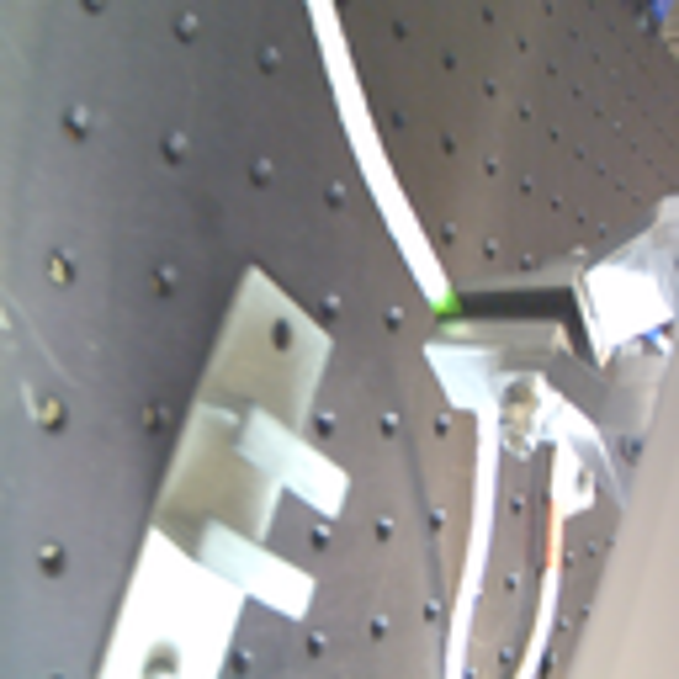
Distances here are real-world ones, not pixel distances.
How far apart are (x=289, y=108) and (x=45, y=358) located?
3.33 inches

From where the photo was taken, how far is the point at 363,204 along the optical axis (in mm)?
171

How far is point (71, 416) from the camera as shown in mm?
118

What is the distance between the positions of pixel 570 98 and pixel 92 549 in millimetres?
257

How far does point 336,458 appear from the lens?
0.540ft

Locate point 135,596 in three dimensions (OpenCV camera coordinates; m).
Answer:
(-0.048, 0.047, 0.124)

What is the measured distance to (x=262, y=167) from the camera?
14.9cm

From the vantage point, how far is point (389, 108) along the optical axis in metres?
0.179

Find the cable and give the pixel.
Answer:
(379, 172)

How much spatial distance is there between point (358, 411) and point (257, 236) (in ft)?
0.168

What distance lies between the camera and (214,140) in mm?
141

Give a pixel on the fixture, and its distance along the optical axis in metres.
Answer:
(251, 453), 0.117 metres

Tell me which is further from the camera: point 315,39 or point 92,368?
point 315,39

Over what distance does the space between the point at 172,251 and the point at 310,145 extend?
4.9 centimetres

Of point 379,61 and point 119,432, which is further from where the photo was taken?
point 379,61

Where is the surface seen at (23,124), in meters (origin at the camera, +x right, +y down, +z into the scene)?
(-0.071, -0.036, 0.111)

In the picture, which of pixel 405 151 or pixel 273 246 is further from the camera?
pixel 405 151

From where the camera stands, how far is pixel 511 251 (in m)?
0.220

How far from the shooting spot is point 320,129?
0.162 metres
